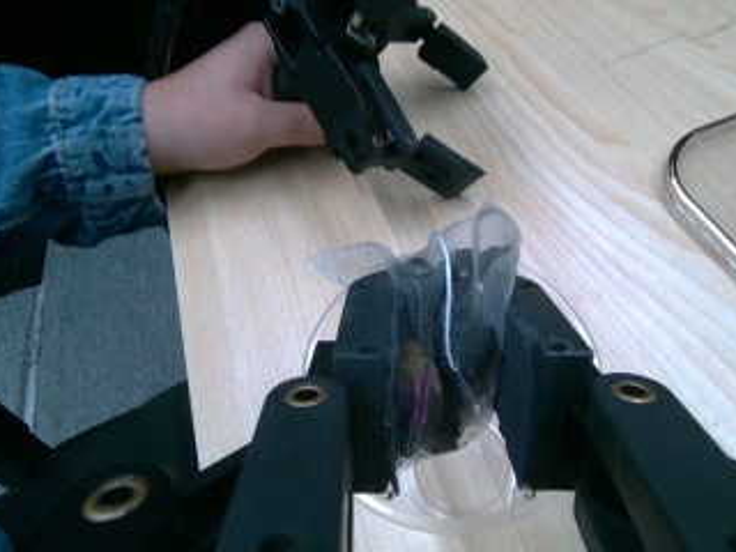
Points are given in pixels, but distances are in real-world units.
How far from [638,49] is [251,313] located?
294mm

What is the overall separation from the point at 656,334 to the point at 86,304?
1188 millimetres

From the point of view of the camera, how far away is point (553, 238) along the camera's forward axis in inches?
9.61

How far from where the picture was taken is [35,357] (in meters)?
1.081

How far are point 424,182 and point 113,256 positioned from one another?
112.9cm

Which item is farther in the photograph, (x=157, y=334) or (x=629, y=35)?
(x=157, y=334)

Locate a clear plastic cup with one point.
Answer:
(454,493)

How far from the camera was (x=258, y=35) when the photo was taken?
0.265m

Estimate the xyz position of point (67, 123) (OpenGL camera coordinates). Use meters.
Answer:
(-0.148, 0.076, -0.255)

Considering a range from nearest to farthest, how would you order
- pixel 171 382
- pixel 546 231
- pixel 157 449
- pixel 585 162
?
pixel 546 231, pixel 585 162, pixel 157 449, pixel 171 382

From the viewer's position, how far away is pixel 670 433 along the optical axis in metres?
0.059

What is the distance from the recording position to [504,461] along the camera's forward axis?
18.9 cm

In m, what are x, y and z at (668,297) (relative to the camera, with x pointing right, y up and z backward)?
(0.134, -0.010, -0.213)

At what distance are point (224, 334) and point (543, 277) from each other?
0.516 ft

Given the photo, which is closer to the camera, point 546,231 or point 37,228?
point 546,231

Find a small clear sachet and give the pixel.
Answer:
[449,302]

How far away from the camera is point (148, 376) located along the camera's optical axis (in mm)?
999

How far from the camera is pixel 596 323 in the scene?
21.3 cm

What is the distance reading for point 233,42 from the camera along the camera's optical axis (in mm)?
266
